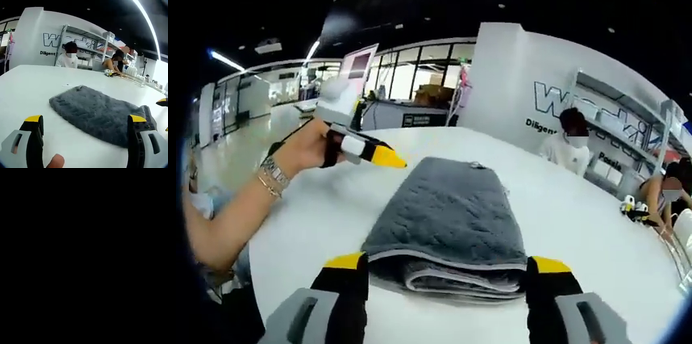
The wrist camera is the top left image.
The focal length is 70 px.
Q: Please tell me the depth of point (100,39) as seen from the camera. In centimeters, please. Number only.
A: 247
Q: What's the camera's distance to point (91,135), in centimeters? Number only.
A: 14
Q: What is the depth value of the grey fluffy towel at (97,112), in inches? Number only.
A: 7
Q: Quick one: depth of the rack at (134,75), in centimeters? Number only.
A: 102
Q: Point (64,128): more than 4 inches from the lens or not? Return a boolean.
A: true
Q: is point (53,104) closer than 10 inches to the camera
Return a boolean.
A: true
